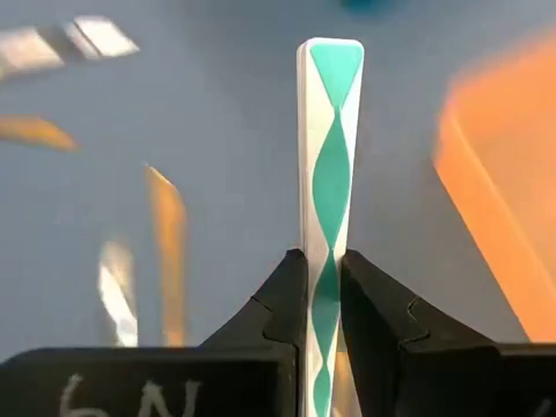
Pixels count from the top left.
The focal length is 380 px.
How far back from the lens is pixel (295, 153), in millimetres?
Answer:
248
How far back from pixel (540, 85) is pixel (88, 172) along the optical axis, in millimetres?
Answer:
39
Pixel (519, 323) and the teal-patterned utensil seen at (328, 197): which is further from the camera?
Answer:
pixel (519, 323)
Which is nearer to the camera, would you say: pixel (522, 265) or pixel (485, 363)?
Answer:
pixel (485, 363)
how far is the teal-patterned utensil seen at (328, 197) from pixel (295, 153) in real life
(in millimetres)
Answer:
156
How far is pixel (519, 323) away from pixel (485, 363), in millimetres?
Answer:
206
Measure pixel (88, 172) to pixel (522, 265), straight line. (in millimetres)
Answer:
270
